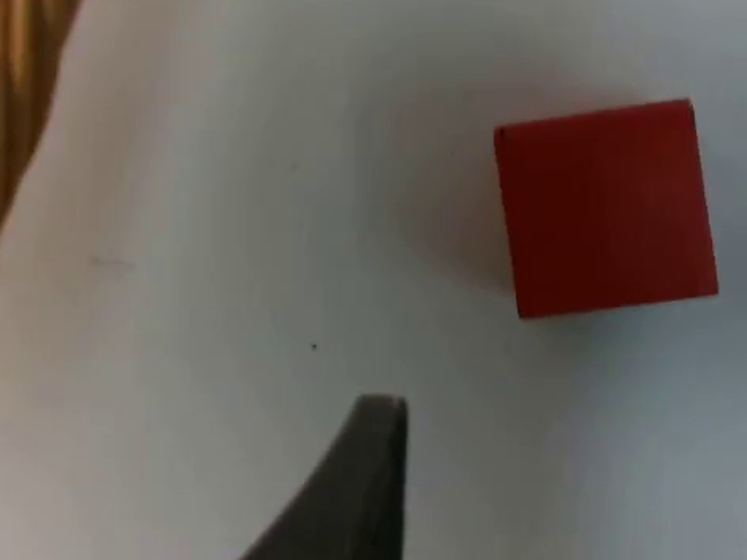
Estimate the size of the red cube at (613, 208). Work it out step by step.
True size ≈ 4.5 cm
Edge pixels: (507, 224), (703, 196)
Apparent size = √((703 − 507)² + (224 − 196)²) = 198 px
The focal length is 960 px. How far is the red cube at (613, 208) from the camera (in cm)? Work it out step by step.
Depth = focal length × true size ÷ apparent size = 960 × 4.5 ÷ 198 = 21.8 cm
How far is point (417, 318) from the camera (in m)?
0.28
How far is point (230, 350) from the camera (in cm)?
28.5
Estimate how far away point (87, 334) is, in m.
0.29
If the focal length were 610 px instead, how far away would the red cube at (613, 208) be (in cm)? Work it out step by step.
Depth = focal length × true size ÷ apparent size = 610 × 4.5 ÷ 198 = 13.9 cm
